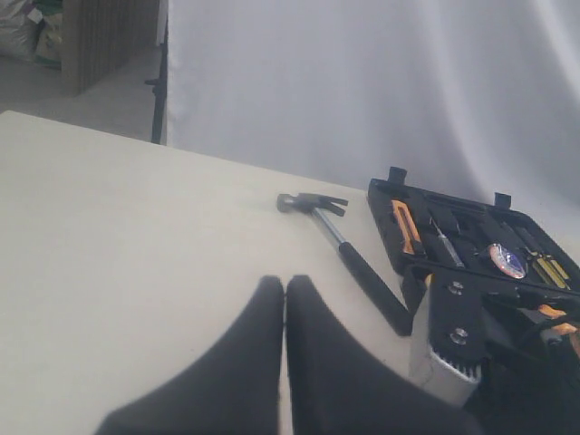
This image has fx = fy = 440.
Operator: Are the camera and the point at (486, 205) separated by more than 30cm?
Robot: Yep
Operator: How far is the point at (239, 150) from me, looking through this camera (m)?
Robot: ~0.735m
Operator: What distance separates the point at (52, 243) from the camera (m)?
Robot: ~0.380m
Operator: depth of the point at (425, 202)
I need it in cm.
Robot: ~58.5cm
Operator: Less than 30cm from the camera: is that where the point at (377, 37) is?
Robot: Nope
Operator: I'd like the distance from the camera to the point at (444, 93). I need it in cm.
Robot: ~65.3cm
